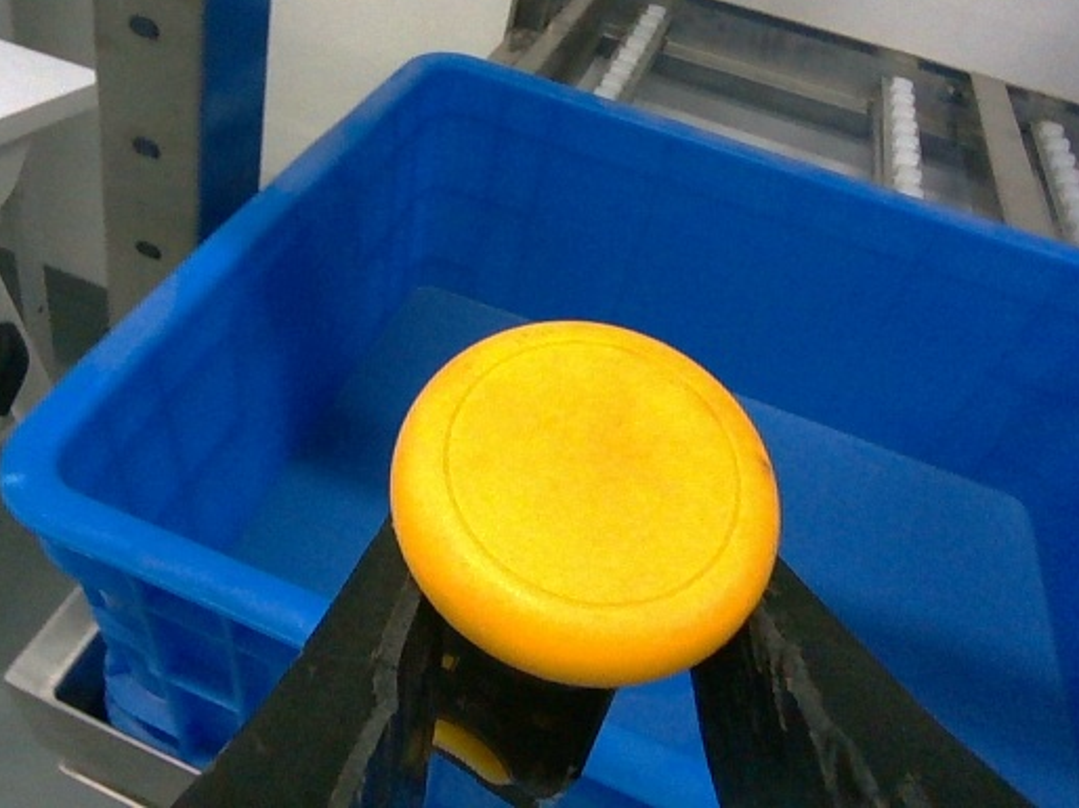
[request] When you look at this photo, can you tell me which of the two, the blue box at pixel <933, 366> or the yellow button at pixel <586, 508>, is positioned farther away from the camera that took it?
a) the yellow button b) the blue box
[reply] b)
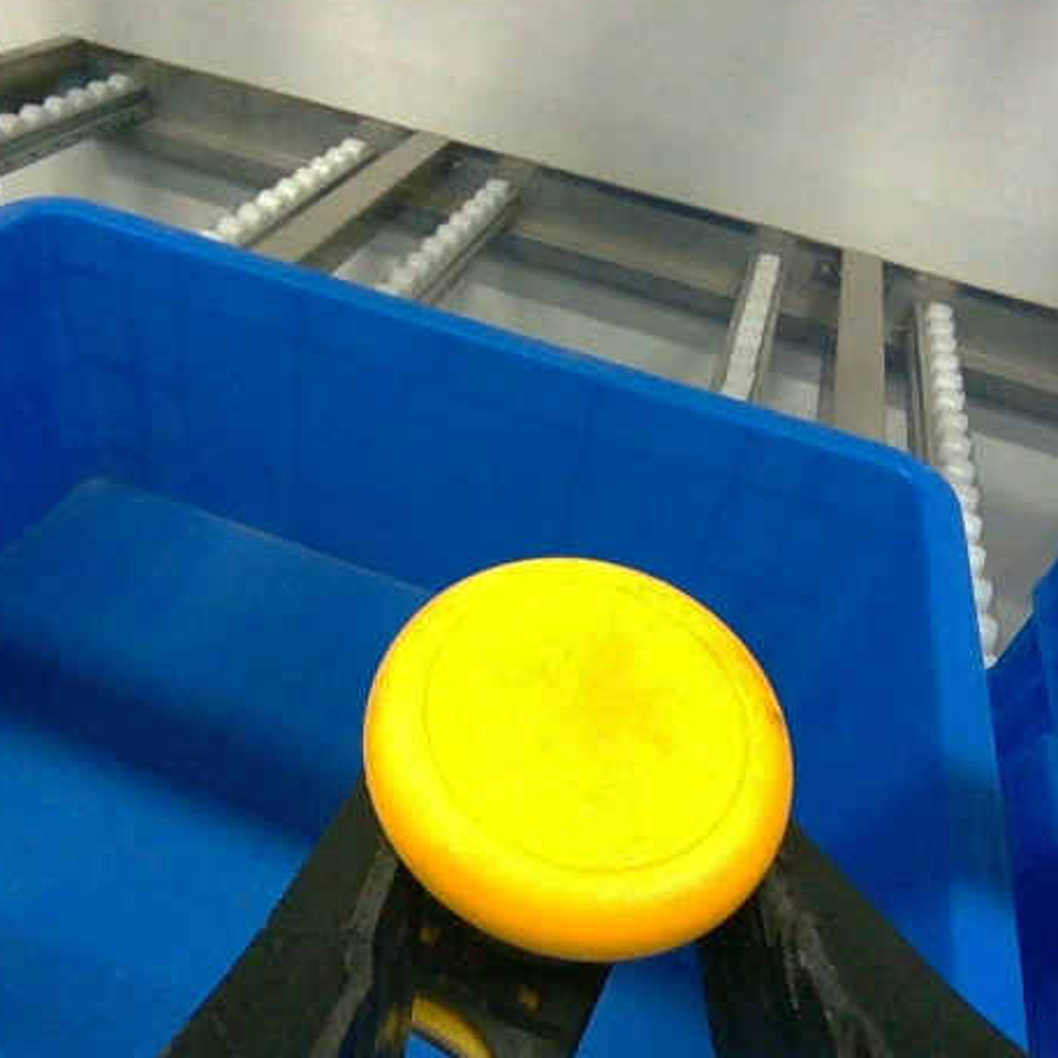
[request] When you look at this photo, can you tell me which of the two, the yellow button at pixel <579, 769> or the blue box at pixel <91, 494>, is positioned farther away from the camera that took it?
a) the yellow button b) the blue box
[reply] b)
